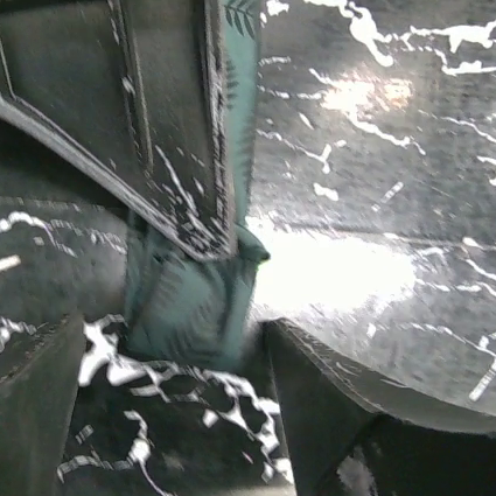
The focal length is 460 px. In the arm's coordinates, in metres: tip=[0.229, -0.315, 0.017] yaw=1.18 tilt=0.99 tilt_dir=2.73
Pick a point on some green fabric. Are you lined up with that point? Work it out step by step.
Green fabric: at (186, 306)
Spot straight below the gripper: (175, 329)
Offset right in the picture ≈ 0.003 m
Offset up in the picture ≈ 0.008 m
Picture right, in the arm's axes = (cos(yaw), sin(yaw)) = (cos(1.18), sin(1.18)) = (0.381, 0.925)
Picture up, in the arm's axes = (-sin(yaw), cos(yaw)) = (-0.925, 0.381)
Move = offset right × picture right + offset up × picture up = 0.003 × (0.381, 0.925) + 0.008 × (-0.925, 0.381) = (-0.006, 0.006) m
Goal = tip + move = (0.229, -0.315) + (-0.006, 0.006) = (0.223, -0.309) m
Distance to move = √((-0.006)² + 0.006²) = 0.008 m
Lined up (within 0.02 m)? 0.008 < 0.02, so yes
